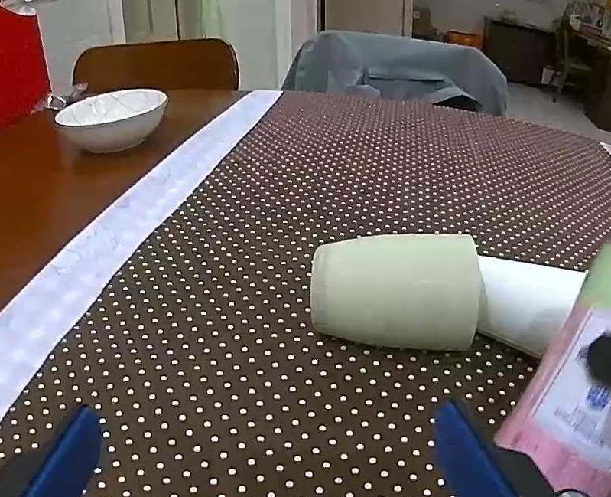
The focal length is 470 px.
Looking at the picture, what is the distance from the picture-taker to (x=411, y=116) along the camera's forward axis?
73.4 centimetres

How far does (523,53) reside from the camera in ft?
13.379

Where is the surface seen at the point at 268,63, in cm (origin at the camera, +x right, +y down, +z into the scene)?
(-18.2, -97.8, 234.7)

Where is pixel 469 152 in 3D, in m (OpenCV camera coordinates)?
(0.233, -0.137, 0.629)

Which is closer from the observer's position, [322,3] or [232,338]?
[232,338]

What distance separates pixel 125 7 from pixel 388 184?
2.161m

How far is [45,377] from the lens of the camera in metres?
0.278

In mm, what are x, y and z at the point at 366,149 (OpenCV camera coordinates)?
(82, -130, 611)

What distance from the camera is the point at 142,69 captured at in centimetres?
99.6

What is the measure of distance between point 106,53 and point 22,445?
3.378 ft

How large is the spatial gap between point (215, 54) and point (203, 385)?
35.02 inches

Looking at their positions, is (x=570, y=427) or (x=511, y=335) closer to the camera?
(x=570, y=427)

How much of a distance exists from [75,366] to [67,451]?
23.2 cm

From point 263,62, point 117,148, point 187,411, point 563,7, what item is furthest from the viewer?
point 563,7

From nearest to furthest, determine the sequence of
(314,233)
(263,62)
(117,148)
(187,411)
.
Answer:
(187,411) < (314,233) < (117,148) < (263,62)

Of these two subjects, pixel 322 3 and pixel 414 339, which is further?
pixel 322 3

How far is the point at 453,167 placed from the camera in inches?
22.69

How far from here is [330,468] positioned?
23.7 cm

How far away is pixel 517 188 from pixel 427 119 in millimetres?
238

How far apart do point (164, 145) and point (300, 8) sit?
7.329 feet

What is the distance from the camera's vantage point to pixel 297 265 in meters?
0.394

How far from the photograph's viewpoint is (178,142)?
24.70 inches

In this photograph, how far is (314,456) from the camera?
0.243 m
